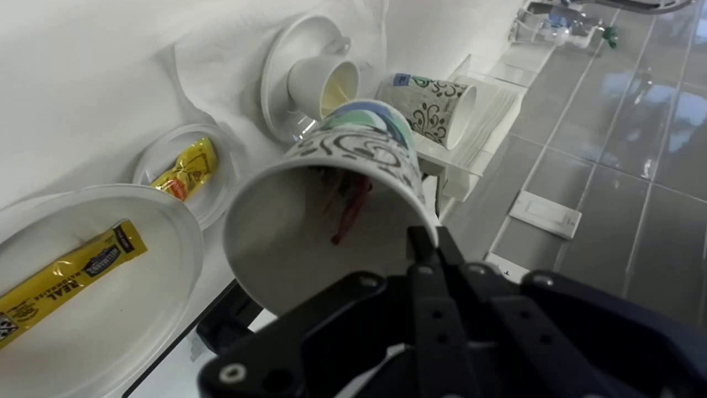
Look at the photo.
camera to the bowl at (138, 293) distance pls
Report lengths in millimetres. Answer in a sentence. Seen from the camera, the bowl at (138, 293) lies at a depth of 300 millimetres.
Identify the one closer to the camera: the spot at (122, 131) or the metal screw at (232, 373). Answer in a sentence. Of the two, the spot at (122, 131) and the metal screw at (232, 373), the one nearest the camera is the metal screw at (232, 373).
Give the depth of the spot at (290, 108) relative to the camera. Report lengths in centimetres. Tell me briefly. The depth of the spot at (290, 108) is 37.4 centimetres.
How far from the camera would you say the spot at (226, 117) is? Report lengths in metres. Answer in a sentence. Measured from the camera, the spot at (226, 117) is 0.321 metres away.
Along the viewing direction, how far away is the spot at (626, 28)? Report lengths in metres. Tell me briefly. The spot at (626, 28) sits 1.121 metres from the camera.
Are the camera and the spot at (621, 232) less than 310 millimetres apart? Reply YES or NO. NO
